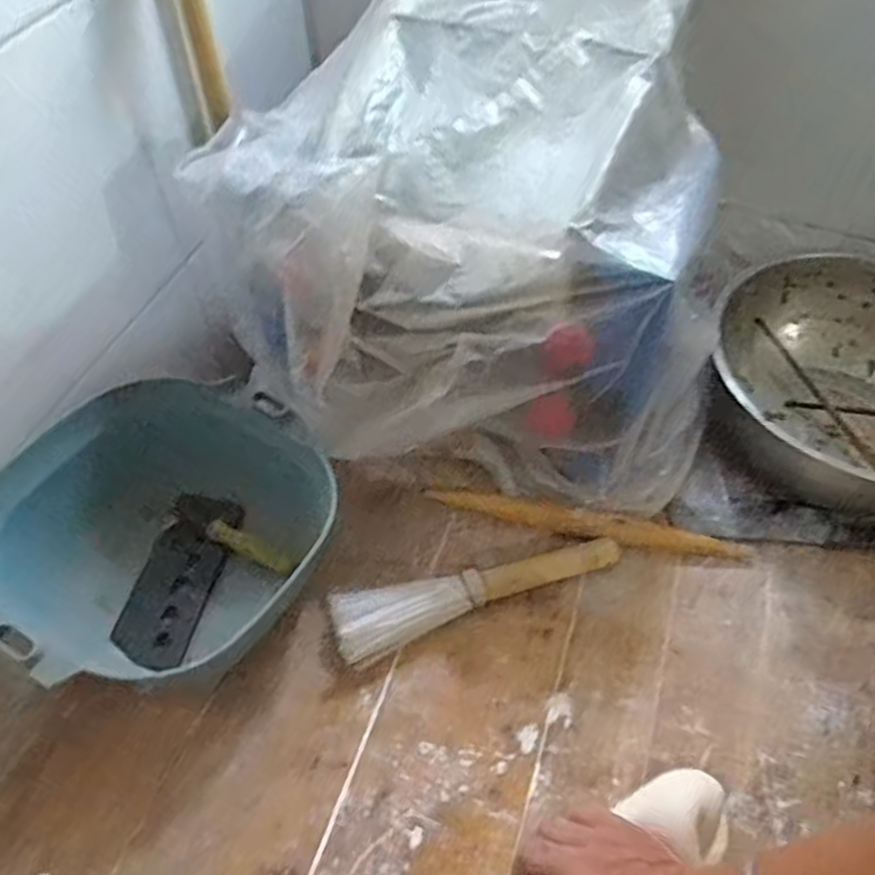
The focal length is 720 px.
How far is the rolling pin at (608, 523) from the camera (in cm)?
65.8
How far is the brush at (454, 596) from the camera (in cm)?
61.2
